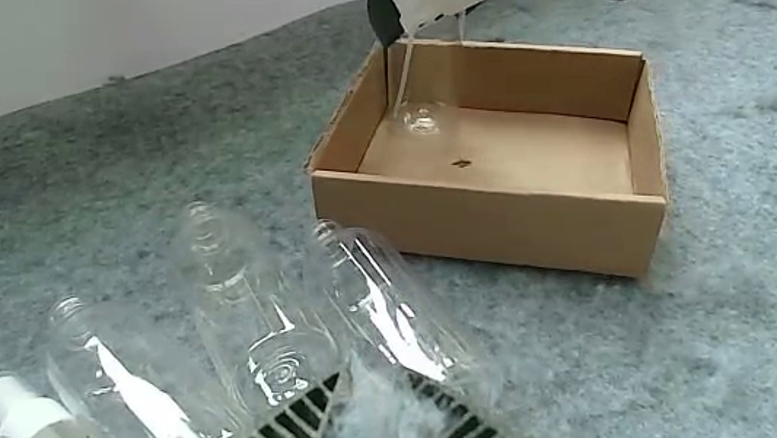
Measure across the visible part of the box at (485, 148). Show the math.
Real size: about 15.8 cm
Edge pixels: (326, 131), (665, 168)
Apparent size = sqrt((665 - 326)^2 + (168 - 131)^2) = 341 px
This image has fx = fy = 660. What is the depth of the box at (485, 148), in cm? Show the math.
Distance from the camera = focal length * real size / apparent size = 660 * 15.8 / 341 = 30.6 cm
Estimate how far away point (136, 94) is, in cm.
43.7
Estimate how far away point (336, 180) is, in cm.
28.7
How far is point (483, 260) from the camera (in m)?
0.302
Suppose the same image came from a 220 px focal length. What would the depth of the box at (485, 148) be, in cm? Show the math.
Distance from the camera = focal length * real size / apparent size = 220 * 15.8 / 341 = 10.2 cm
